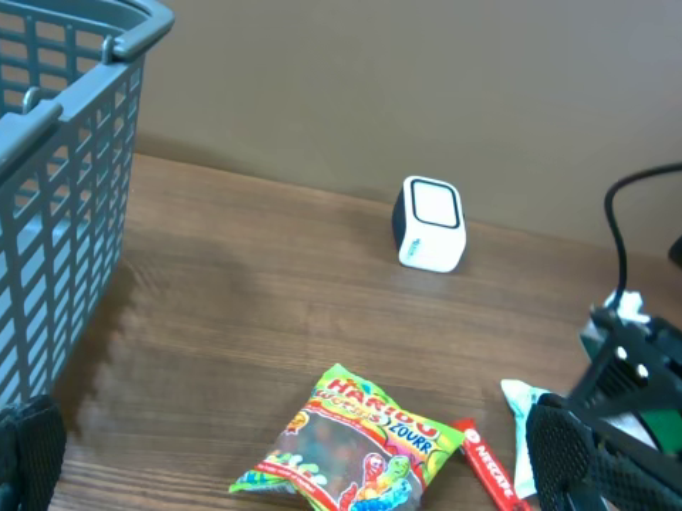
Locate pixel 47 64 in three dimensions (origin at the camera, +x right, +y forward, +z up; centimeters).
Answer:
(-27.7, 41.1, 18.1)

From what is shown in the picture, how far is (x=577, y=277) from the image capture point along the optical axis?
2.553 feet

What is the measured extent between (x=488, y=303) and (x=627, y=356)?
0.305m

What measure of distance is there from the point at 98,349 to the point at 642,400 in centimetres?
44.4

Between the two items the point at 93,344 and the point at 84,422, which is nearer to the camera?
the point at 84,422

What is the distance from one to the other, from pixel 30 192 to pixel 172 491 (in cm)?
24.6

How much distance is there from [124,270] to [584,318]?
0.626 metres

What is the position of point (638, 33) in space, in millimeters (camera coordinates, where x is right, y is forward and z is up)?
(403, 659, 302)

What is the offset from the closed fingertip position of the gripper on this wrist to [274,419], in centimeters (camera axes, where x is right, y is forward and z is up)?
(-5.2, 32.5, -11.7)

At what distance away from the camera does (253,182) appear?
736 mm

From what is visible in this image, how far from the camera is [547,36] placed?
65.3 cm

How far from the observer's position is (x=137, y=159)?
69.9 cm

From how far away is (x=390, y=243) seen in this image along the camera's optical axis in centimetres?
70.2

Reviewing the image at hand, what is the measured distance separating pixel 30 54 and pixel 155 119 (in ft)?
0.951

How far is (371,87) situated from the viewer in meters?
0.683

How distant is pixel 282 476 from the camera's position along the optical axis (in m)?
0.340

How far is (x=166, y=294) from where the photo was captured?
49.9 centimetres

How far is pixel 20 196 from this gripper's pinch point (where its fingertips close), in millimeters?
223

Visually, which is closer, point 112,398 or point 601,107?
point 112,398

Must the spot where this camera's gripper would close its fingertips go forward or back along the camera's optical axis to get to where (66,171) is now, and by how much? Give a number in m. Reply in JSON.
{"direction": "forward", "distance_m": 0.156}

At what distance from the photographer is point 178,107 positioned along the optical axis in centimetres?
68.2

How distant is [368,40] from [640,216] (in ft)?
1.896

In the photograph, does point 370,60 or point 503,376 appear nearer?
point 503,376

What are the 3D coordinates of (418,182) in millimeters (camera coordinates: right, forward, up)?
(113, 694, 108)

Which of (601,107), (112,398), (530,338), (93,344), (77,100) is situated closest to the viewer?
(77,100)

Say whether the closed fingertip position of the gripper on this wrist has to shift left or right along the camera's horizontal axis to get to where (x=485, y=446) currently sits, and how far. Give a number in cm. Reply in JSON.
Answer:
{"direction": "right", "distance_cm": 14.4}

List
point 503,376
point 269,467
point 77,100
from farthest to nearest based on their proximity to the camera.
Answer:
point 503,376 → point 269,467 → point 77,100
